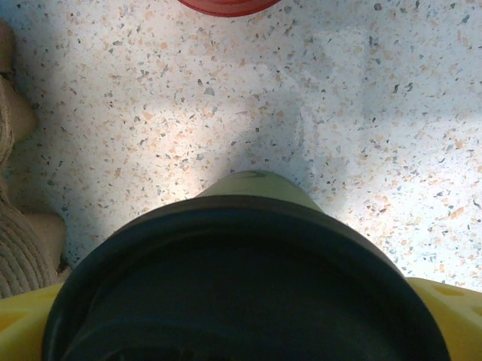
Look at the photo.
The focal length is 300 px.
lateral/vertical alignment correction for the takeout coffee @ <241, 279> Left: 0 cm, then up: 3 cm
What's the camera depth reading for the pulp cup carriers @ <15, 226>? 13 cm
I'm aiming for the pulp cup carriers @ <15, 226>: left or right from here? Left
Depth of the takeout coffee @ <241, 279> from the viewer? 5 cm
